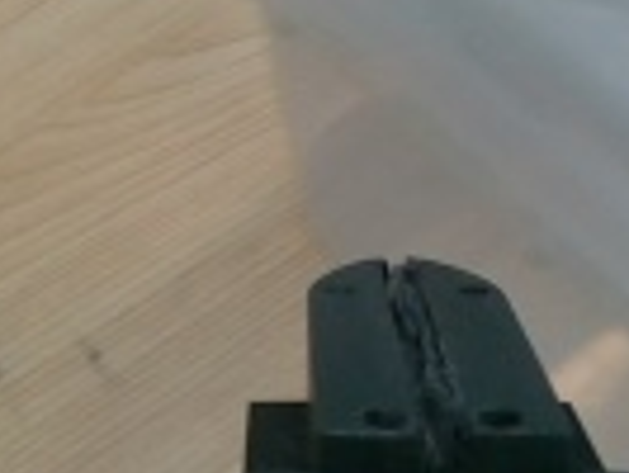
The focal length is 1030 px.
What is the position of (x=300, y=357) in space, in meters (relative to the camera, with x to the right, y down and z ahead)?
(-0.003, 0.028, 0.235)

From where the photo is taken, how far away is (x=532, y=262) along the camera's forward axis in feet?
0.813

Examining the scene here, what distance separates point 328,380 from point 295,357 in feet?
0.479

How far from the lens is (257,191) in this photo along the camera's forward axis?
10.14 inches

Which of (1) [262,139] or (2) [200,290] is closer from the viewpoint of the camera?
(2) [200,290]

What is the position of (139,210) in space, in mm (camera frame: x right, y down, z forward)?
(-44, -6, 257)

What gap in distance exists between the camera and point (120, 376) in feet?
0.769

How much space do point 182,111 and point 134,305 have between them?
0.188 ft

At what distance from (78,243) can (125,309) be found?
0.023 m

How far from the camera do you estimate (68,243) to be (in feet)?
0.832

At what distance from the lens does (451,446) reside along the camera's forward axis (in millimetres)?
81

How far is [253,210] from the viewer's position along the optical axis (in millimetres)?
255

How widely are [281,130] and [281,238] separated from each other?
0.106 feet

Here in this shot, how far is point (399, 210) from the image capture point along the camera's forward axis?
0.836 feet

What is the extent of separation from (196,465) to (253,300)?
0.042 meters

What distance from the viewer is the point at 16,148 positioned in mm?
269

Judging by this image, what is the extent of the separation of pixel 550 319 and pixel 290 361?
6.2cm

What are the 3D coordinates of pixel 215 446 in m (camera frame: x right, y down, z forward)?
(-0.022, 0.046, 0.224)

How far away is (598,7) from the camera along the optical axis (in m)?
0.278
